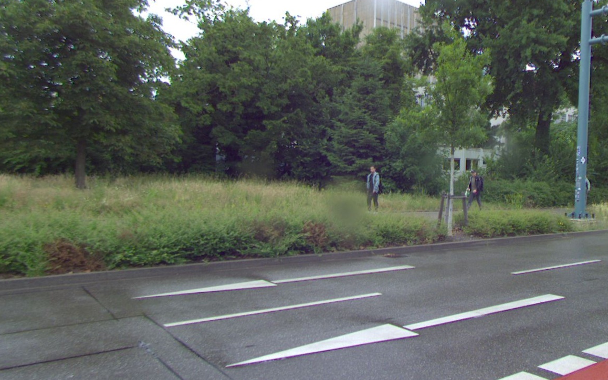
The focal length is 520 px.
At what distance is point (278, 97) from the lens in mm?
31585

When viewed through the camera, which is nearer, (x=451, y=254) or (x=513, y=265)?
(x=513, y=265)

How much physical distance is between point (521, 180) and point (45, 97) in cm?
2099

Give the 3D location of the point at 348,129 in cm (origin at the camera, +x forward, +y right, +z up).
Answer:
(2473, 216, 279)

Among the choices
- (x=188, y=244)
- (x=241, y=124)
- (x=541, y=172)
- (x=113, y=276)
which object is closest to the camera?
(x=113, y=276)

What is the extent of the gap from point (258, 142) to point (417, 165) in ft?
27.2

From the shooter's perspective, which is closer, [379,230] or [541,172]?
[379,230]

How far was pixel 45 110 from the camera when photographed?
711 inches

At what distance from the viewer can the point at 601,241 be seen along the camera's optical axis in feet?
43.5

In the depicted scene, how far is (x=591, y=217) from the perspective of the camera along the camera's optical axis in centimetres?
1606

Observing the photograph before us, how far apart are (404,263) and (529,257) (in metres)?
2.78

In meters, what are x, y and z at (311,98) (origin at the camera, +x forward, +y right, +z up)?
(29.88, 0.47, 5.06)

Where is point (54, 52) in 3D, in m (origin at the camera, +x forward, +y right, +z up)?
(18.61, -8.46, 4.54)

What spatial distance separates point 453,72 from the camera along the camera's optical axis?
513 inches

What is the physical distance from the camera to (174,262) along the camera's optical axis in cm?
909

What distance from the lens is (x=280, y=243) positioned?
31.8ft

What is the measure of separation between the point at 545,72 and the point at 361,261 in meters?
20.4

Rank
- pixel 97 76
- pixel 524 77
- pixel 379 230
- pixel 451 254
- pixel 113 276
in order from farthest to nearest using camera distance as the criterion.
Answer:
1. pixel 524 77
2. pixel 97 76
3. pixel 379 230
4. pixel 451 254
5. pixel 113 276

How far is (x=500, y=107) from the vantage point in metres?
36.3

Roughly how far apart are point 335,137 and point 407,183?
4124 millimetres

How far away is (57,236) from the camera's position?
8359mm

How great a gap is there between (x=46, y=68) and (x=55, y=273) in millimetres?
12050

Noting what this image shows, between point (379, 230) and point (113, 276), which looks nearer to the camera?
point (113, 276)
